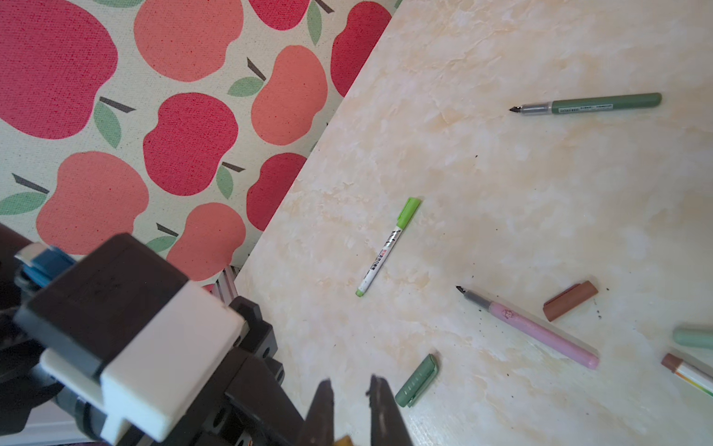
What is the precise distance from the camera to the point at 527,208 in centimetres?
31.0

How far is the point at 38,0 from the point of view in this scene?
0.394 metres

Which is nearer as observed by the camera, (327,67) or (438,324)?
(438,324)

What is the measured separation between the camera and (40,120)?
1.454ft

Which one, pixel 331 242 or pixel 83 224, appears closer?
pixel 331 242

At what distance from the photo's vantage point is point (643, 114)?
271mm

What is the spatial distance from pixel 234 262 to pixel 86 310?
676 millimetres

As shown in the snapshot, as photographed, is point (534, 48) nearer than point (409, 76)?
Yes

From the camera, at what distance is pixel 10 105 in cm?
42.2

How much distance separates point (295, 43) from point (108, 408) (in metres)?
0.618

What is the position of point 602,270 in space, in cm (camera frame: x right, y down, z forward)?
(19.8, 3.6, 25.5)

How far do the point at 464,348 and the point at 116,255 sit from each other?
0.297m

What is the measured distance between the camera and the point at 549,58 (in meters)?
0.346

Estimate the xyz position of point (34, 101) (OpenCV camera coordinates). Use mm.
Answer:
(-461, -162, 432)

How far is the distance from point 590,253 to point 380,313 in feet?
0.724

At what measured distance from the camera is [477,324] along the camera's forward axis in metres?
0.304

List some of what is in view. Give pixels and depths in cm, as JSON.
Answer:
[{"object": "brown cap", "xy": [568, 303], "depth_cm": 25.4}, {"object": "dark green pen", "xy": [590, 105], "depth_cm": 29.3}, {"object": "lime-capped white pen", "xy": [387, 247], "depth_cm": 40.1}, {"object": "pink pen", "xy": [532, 329], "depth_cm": 26.6}]

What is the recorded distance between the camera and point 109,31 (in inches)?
17.40
